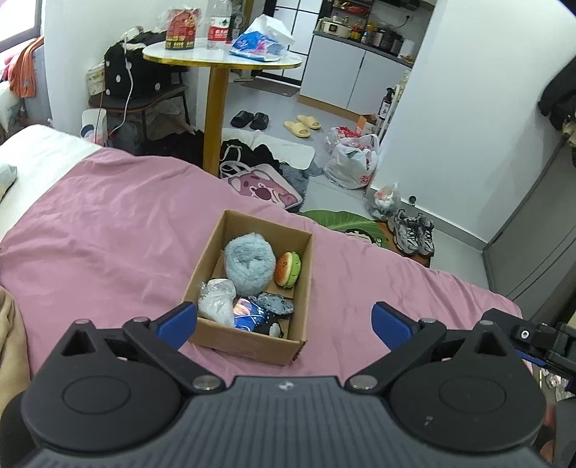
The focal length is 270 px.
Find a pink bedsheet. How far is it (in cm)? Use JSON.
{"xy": [107, 233], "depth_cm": 43.1}
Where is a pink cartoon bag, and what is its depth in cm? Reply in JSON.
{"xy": [263, 184], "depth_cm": 117.8}
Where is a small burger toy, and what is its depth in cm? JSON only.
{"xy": [286, 270], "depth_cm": 41.6}
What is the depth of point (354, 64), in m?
1.902
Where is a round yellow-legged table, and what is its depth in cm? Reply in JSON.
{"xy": [219, 61], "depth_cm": 56.0}
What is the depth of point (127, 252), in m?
0.418
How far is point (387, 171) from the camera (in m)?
1.356
